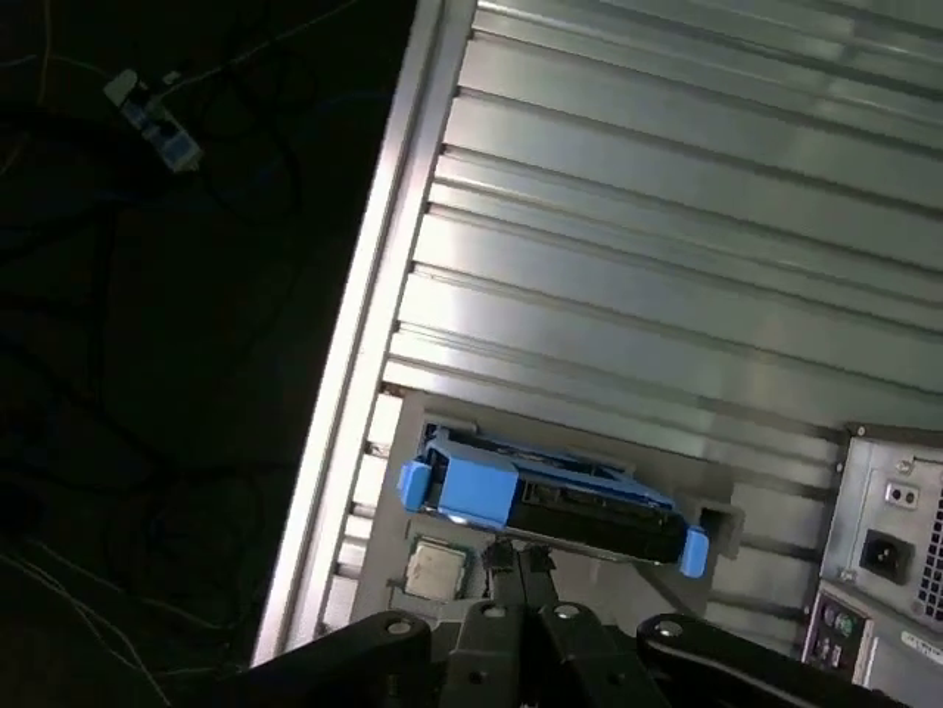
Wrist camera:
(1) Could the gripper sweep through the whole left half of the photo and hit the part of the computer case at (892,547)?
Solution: No
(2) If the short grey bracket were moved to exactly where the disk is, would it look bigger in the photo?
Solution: Yes
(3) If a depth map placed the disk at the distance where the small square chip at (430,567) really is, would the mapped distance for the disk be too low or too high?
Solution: Too high
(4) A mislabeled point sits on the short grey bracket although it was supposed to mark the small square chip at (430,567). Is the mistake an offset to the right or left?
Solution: Right
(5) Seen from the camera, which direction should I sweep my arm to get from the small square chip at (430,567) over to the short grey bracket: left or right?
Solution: Right
